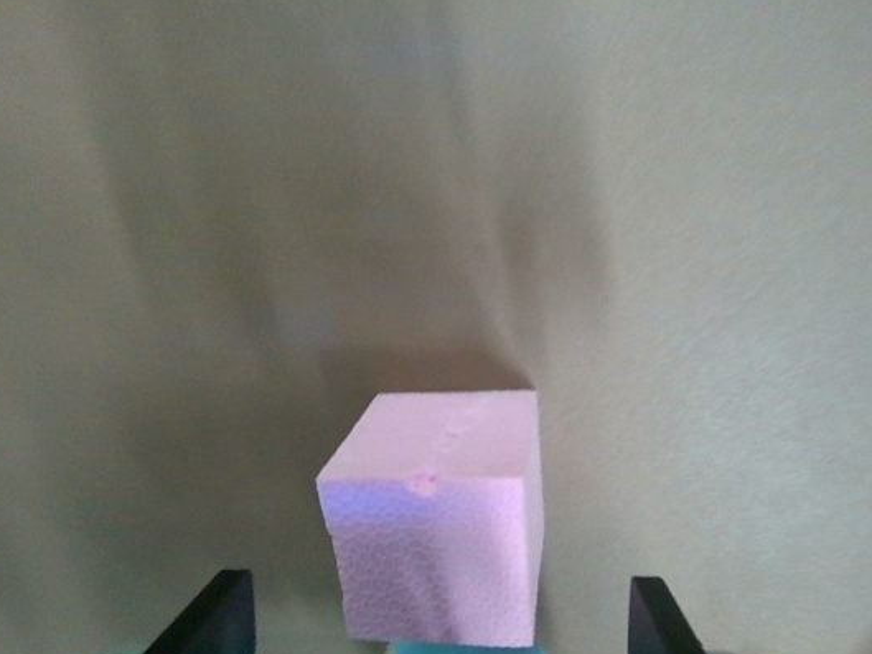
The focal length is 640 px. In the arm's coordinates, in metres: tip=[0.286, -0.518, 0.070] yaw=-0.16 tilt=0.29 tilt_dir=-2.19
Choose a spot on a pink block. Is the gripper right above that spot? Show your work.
Pink block: pixel (432, 504)
Going straight down, the gripper lands at: (451, 577)
Error right in the image: about -0.004 m
Error up in the image: about 0.023 m
Image right, in the arm's axes = (cos(yaw), sin(yaw)) = (cos(-0.16), sin(-0.16)) = (0.987, -0.159)
Image up, in the arm's axes = (-sin(yaw), cos(yaw)) = (0.159, 0.987)
Move = error right * image right + error up * image up = -0.004 * (0.987, -0.159) + 0.023 * (0.159, 0.987) = (0.000, 0.023) m
Goal = tip + move = (0.286, -0.518) + (0.000, 0.023) = (0.286, -0.495) m
Length of the move = sqrt(0.000^2 + 0.023^2) = 0.023 m
Lined up (within 0.02 m)? 0.023 >= 0.02, so no
